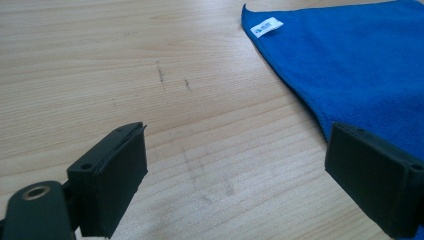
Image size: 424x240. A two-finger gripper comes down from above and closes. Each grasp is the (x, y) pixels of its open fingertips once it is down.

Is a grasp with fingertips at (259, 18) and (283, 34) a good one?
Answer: Yes

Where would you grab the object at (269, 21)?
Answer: [[255, 13], [283, 44]]

